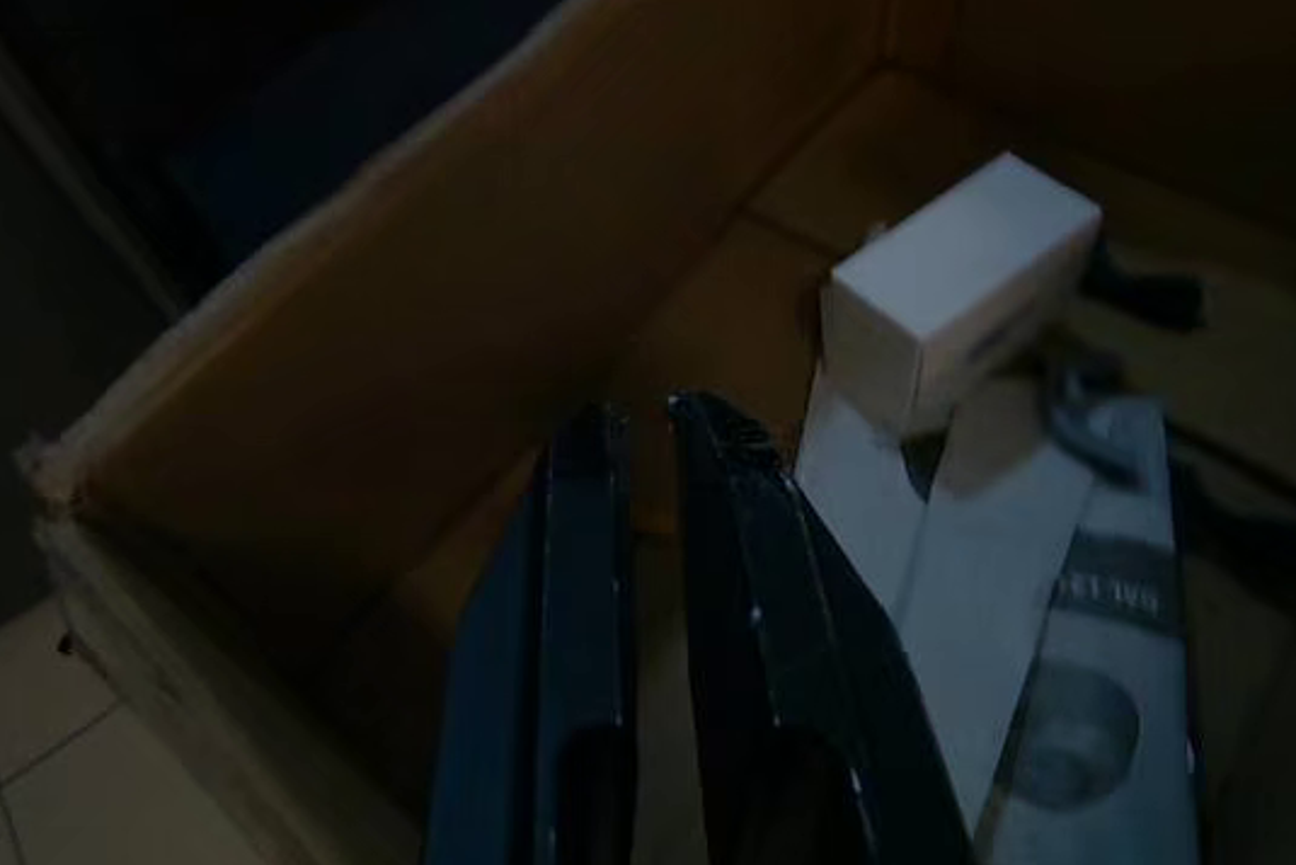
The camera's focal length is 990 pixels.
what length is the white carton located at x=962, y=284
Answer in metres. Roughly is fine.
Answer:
about 0.11 metres
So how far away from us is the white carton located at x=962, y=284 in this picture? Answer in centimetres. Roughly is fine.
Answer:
about 35 centimetres
